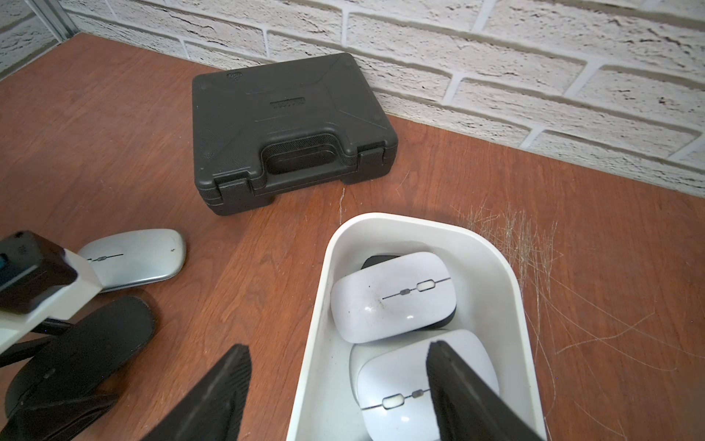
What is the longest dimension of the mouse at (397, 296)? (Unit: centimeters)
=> approx. 11 cm
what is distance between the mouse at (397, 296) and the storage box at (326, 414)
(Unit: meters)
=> approx. 0.11 m
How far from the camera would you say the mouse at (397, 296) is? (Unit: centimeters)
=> approx. 21 cm
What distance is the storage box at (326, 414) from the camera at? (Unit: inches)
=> approx. 8 in
